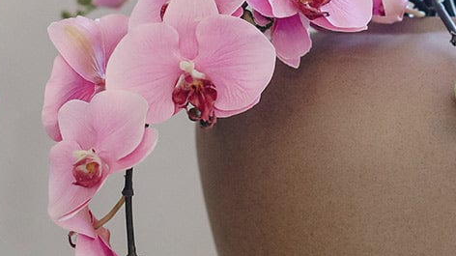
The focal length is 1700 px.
[request] How much distance separates the camera from the pink orchid flower near column 194, row 61? In centimeters, please. Answer in a sentence.
[reply] The estimated depth of the pink orchid flower near column 194, row 61 from the camera is 101.8cm.
[request] Estimate the distance from the camera to the taupe round vase. In centimeters, please. Answer in a sentence.
[reply] The camera is separated from the taupe round vase by 108.1cm.
